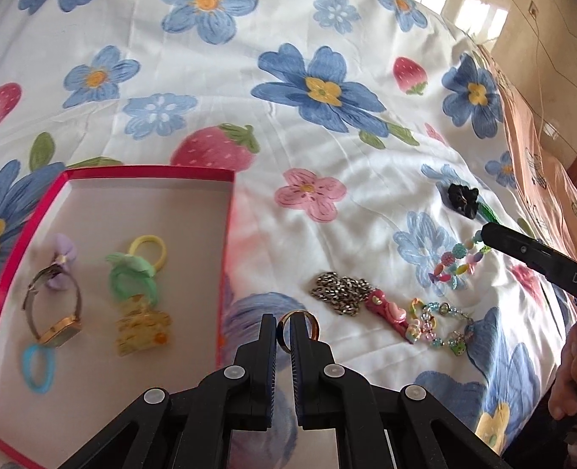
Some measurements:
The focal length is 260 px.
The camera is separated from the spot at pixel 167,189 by 253mm.
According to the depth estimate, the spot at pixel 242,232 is 239mm from the camera.
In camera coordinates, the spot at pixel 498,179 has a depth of 565mm.
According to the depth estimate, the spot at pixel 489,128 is 563mm from the camera.
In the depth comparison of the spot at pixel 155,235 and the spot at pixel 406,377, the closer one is the spot at pixel 406,377.
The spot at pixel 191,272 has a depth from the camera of 201mm.
